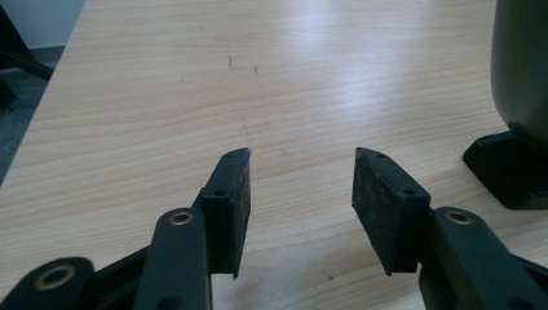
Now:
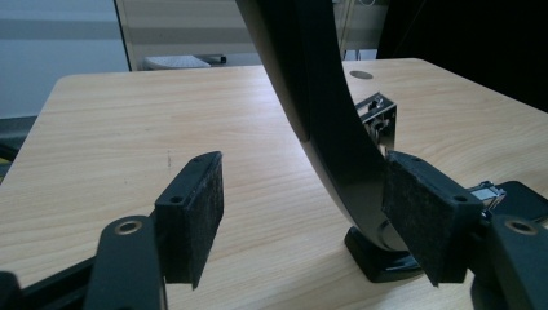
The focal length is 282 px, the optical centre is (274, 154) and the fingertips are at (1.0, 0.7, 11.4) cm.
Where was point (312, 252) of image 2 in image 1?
[421, 168]
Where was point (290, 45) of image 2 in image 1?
out of view
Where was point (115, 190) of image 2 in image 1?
[172, 89]
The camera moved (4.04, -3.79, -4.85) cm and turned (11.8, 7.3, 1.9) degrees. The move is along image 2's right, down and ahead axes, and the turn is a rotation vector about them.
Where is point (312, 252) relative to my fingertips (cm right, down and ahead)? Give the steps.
Same point in image 1: (421, 168)
Lens distortion: small
Without the rotation = (421, 168) rotated by (-11.8, -7.3, -1.9) degrees = (383, 221)
Shift in x = 383 - 312 = 71 px
Pixels from centre = 383 - 274 = 109 px
Depth = (focal length · move right - pixels from centre · move ahead) / shift = (282 · 4.04 - 109 · (-4.85)) / 71 = (1139.28 - (-528.65)) / 71 = 1667.93 / 71 = 23.5 cm
Right of the camera = (x - centre x) · depth / focal length = (312 - 274) · 23.5 / 282 = 3.2 cm
Down from the camera = (y - centre y) · depth / focal length = (252 - 154) · 23.5 / 282 = 8.2 cm
Offset = (right, down, depth) - fingertips = (3.2, 8.2, 23.5) - (1.0, 0.7, 11.4) = (2.2, 7.5, 12.1) cm
Between the fingers? no
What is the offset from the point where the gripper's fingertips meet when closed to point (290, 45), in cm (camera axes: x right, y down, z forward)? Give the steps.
Same point in image 1: out of view, so can't triangulate
Depth ≈ 9.0 cm
Right of the camera = (x - centre x) · depth / focal length = (290 - 274) · 9.0 / 282 = 0.5 cm
Down from the camera = (y - centre y) · depth / focal length = (45 - 154) · 9.0 / 282 = -3.5 cm
Offset = (right, down, depth) - fingertips = (0.5, -3.5, 9.0) - (1.0, 0.7, 11.4) = (-0.5, -4.2, -2.4) cm
Between the fingers? no
